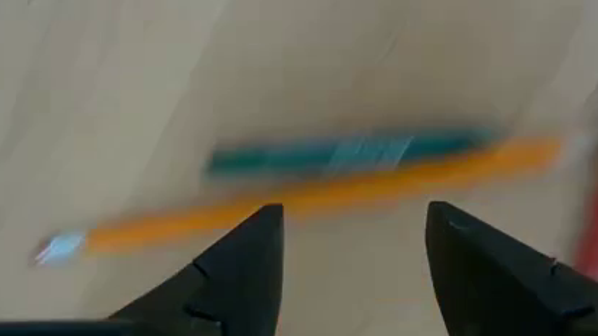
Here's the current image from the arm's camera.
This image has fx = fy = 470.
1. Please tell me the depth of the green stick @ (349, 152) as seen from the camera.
5.9 inches
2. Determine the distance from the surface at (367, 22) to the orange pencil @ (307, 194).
2.3 inches
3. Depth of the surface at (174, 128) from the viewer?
6.1 inches
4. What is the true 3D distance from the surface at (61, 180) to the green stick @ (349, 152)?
4.0 inches
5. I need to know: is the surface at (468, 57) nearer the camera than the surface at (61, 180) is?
yes
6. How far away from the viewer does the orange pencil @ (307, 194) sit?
6.2 inches
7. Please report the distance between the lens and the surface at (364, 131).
5.8 inches
